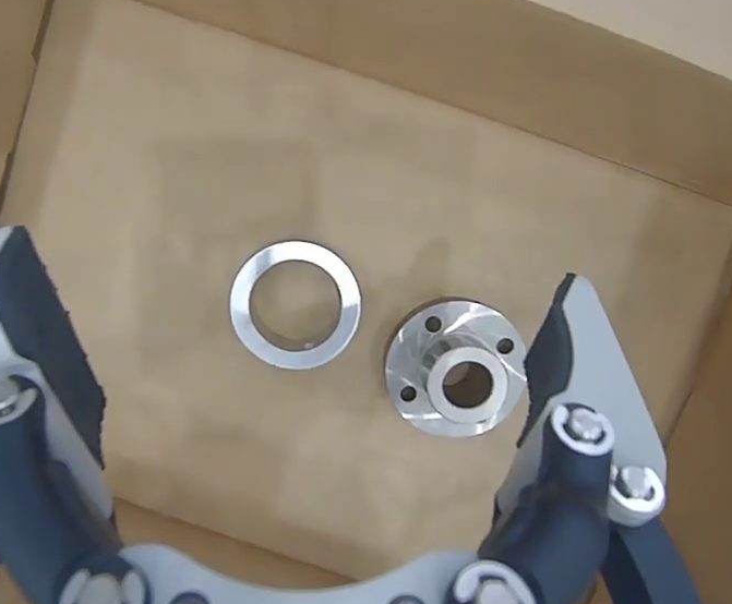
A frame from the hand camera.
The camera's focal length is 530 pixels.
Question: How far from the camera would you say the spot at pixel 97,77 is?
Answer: About 7.4in.

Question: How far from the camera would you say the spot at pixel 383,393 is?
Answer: About 8.7in.

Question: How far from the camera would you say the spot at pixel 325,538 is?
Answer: About 9.1in.

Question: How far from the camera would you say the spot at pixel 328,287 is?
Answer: About 8.3in.

